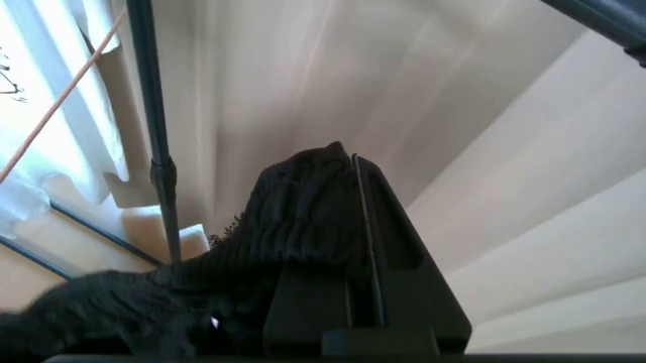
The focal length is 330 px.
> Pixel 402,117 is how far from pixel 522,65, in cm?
~16.3 cm
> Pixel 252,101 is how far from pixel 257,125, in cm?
~5.9 cm
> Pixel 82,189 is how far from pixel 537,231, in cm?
~100.0 cm
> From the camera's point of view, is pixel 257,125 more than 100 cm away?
no
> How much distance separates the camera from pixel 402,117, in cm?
~48.7 cm
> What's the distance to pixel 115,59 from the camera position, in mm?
~601 mm
